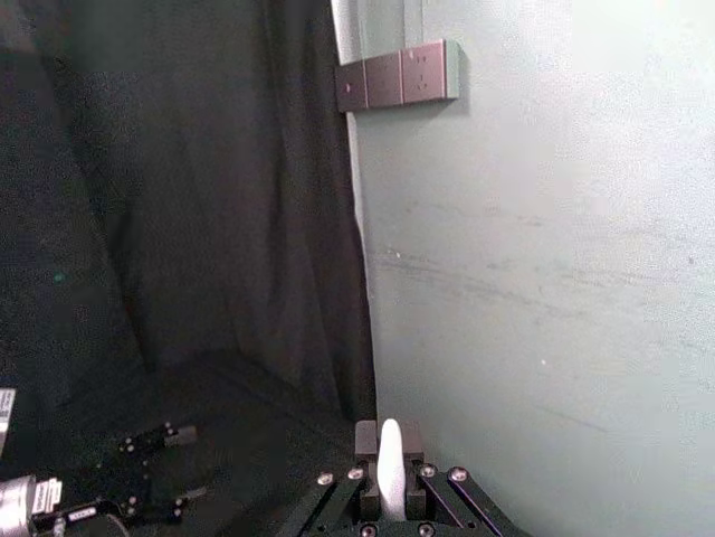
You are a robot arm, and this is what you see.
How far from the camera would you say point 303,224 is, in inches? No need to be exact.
around 38in

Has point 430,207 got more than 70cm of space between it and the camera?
yep

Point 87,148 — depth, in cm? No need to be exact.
around 74cm

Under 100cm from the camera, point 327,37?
yep

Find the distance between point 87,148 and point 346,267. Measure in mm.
around 535mm

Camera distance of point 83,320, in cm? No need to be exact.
around 80cm

